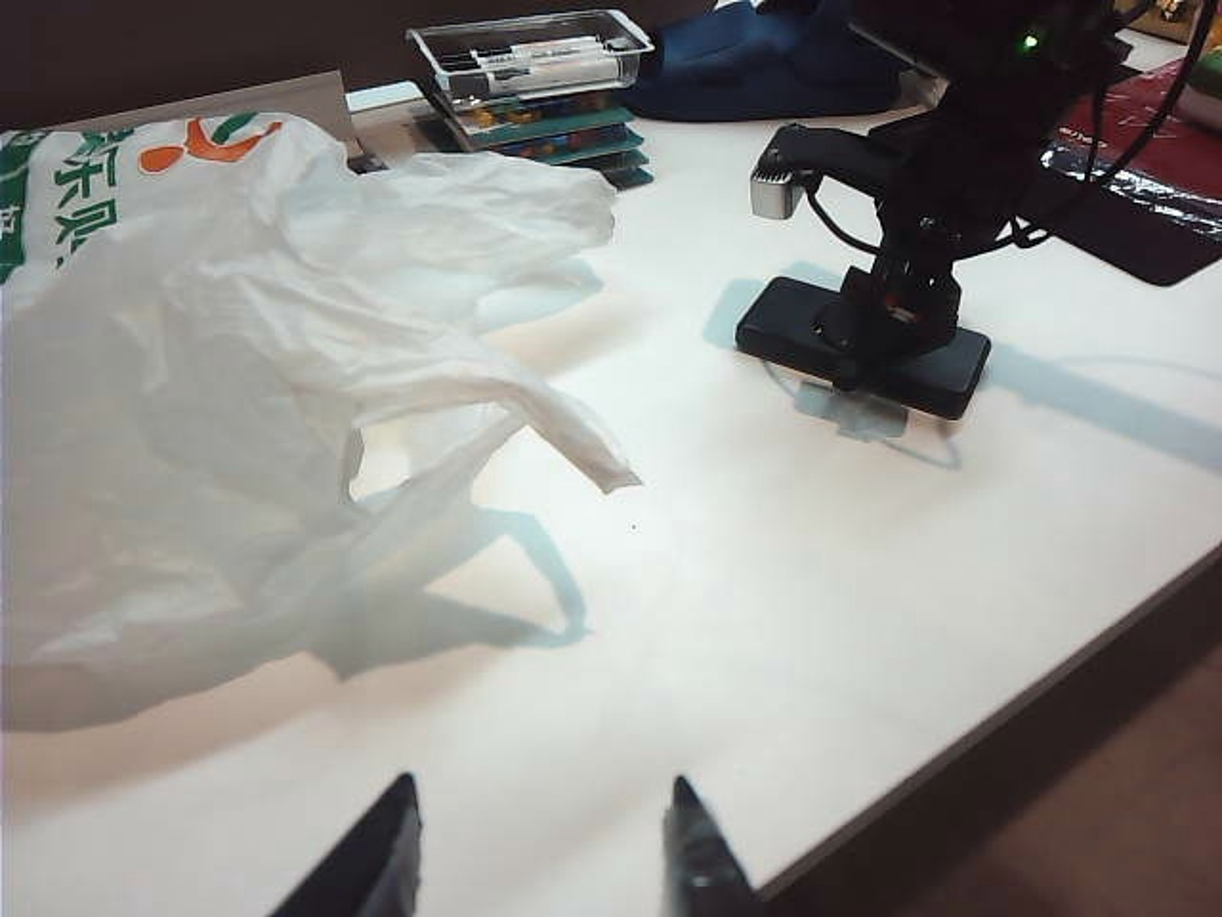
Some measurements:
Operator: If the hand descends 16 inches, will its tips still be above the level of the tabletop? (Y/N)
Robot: N
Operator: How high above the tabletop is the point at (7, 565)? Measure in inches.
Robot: The point at (7, 565) is 3.2 inches above the tabletop.
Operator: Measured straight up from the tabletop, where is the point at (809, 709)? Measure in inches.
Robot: Measured up from the tabletop, the point at (809, 709) is at 0.0 inches.
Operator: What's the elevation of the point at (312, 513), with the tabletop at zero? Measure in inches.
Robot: Relative to the tabletop, the height of the point at (312, 513) is 3.6 inches.
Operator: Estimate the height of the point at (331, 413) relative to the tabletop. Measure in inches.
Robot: The point at (331, 413) is 5.6 inches above the tabletop.
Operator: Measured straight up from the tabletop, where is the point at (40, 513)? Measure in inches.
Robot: Relative to the tabletop, the height of the point at (40, 513) is 3.6 inches.
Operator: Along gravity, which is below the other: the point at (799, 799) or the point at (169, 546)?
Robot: Of the point at (799, 799) and the point at (169, 546), the point at (799, 799) is lower.
